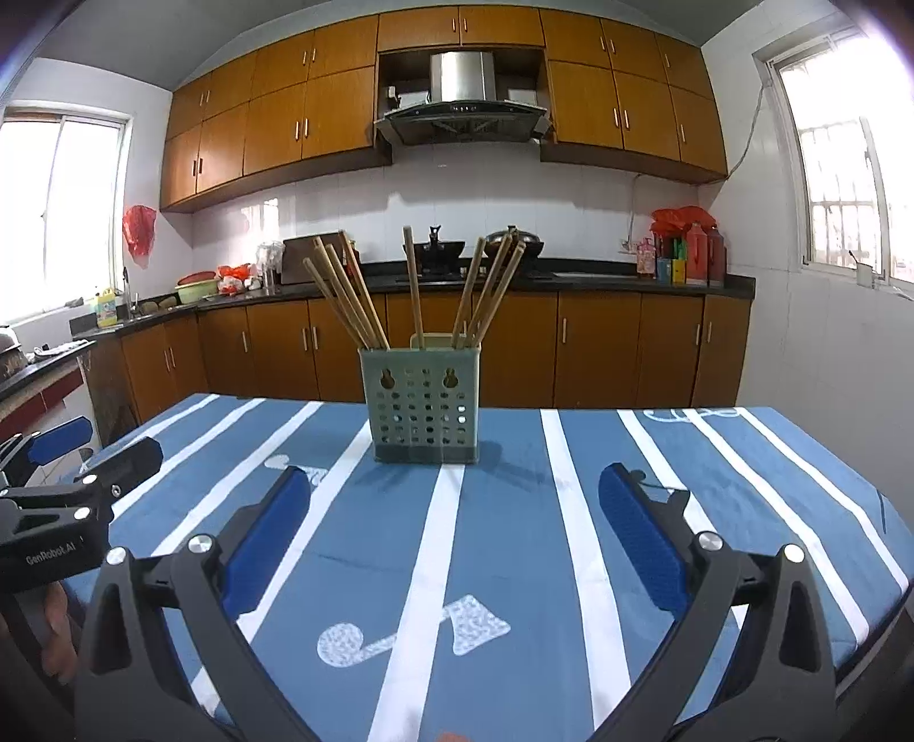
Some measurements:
**Question:** To land on the green perforated utensil holder at (420,395), should the striped cloth at (477,601) move up or down on screen?
**Answer:** Up.

**Question:** Thinking about the green perforated utensil holder at (420,395), would the striped cloth at (477,601) need to go farther away from the camera or closer to the camera to end up in the same spot?
**Answer:** Farther.

**Question:** Is the width of the green perforated utensil holder at (420,395) larger than 7.9 inches? Return a boolean.
**Answer:** False

